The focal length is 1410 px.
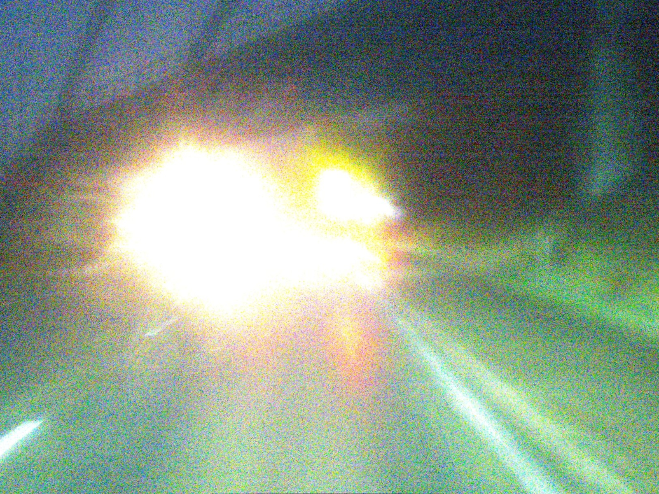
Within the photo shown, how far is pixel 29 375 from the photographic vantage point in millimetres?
14154

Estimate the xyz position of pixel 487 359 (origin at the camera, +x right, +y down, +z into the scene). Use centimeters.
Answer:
(165, 117, 1477)

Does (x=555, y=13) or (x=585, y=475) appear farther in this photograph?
(x=555, y=13)

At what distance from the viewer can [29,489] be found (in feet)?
26.9

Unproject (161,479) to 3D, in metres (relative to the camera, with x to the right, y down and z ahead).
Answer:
(-1.00, 1.37, 8.34)

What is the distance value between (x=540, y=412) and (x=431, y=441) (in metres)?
1.17

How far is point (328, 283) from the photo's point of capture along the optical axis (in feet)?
83.8

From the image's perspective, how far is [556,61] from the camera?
43.9 metres

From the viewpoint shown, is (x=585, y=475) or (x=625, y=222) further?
(x=625, y=222)

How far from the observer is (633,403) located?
10.9 metres

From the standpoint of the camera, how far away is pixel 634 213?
2343 centimetres

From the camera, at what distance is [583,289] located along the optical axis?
81.9 ft

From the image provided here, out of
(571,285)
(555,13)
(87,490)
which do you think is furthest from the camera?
(555,13)

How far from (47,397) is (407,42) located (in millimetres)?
27616

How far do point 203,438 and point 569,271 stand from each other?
20791mm

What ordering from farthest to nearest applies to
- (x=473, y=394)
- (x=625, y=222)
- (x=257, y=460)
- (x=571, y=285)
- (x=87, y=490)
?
(x=571, y=285) → (x=625, y=222) → (x=473, y=394) → (x=257, y=460) → (x=87, y=490)

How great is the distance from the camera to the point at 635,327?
17609 millimetres

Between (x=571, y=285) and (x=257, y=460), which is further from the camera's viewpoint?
(x=571, y=285)

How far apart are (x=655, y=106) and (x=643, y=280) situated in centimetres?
905

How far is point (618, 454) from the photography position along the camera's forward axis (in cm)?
875

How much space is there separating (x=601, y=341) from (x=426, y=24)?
23035 millimetres

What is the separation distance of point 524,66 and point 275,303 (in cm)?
2079

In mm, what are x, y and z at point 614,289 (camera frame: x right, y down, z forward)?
(4624, 684, 22910)
